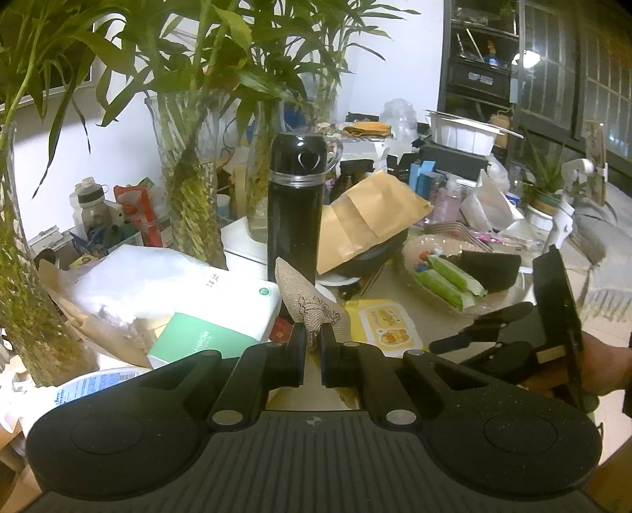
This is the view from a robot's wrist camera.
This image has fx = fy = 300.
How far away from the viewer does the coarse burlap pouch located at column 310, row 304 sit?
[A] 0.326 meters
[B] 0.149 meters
B

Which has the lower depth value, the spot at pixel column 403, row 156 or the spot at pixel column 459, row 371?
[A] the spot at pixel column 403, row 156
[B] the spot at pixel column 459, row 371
B

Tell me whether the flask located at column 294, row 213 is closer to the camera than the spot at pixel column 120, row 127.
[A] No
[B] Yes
B

